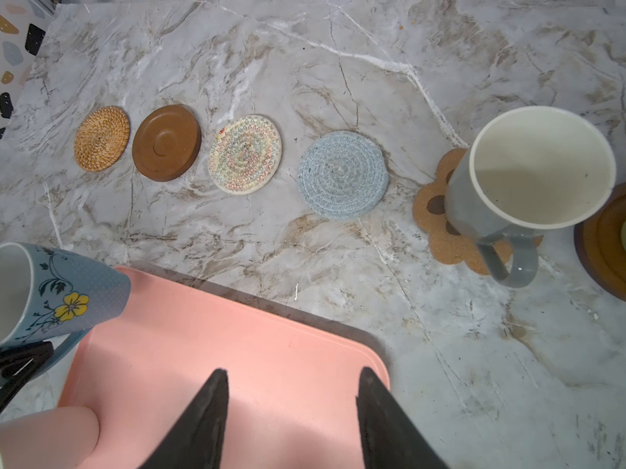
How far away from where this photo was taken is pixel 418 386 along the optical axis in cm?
26.8

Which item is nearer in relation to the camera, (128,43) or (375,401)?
(375,401)

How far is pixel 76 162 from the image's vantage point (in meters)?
0.40

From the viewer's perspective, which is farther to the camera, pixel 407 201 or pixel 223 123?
pixel 223 123

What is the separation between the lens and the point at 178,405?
0.984 ft

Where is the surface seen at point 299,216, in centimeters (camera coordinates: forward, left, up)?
(32.2, 1.7, 2.1)

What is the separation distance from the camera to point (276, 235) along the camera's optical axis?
0.32 metres

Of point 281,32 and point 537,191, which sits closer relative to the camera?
point 537,191

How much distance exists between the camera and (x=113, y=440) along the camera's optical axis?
30.4 cm

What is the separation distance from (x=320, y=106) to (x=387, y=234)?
180mm

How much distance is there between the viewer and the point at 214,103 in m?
0.38

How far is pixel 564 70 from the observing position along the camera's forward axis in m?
0.30

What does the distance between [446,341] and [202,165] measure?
1.167 feet

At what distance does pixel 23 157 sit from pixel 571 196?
74.1 centimetres

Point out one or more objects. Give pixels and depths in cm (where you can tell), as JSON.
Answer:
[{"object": "paw coaster", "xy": [430, 203], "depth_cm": 29.4}, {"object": "dark brown disc", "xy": [614, 260]}]

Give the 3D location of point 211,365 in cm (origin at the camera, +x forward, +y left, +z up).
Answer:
(30.2, 11.9, -14.4)

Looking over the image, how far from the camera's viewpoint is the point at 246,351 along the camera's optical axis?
299mm

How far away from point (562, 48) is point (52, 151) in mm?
732
